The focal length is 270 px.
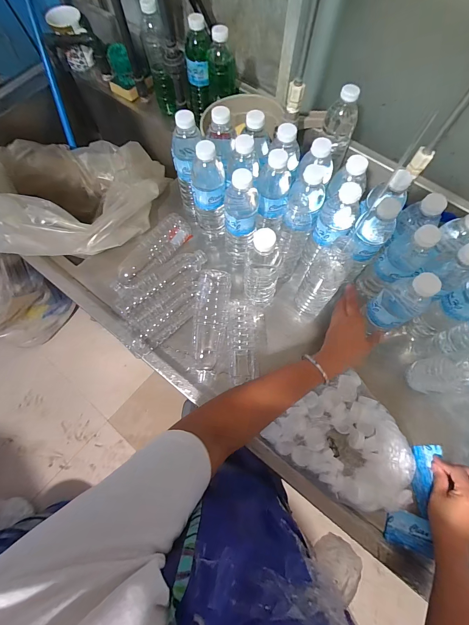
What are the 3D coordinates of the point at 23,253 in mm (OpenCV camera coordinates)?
(-437, -121, 572)

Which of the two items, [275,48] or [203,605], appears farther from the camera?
[275,48]

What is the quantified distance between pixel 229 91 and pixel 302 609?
841 mm

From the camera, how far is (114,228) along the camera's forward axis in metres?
0.547

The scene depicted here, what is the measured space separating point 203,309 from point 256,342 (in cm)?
12.1

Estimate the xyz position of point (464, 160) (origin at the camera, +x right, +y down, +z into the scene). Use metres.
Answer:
(0.502, -0.329, 0.607)

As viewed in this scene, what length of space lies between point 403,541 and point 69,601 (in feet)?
1.638

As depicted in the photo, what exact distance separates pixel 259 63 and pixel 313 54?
0.201 metres

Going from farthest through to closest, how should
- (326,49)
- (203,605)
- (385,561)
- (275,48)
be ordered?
1. (275,48)
2. (326,49)
3. (385,561)
4. (203,605)

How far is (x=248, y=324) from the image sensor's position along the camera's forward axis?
0.541 meters

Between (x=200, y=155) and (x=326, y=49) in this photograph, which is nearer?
(x=200, y=155)

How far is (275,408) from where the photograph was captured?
0.365m

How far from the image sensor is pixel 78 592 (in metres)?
0.147

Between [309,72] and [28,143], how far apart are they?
77.1 centimetres

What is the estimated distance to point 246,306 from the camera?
1.802ft

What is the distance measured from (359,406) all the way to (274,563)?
300mm

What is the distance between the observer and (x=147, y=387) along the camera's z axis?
132.9 cm

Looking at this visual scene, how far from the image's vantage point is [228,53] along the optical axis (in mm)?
587

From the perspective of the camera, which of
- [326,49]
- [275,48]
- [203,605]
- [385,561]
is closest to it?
[203,605]

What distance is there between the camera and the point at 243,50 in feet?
2.382

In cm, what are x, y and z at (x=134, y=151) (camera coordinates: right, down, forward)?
(-27.2, -43.6, 76.4)

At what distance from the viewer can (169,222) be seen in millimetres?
596

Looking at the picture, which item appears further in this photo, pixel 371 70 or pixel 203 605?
pixel 371 70
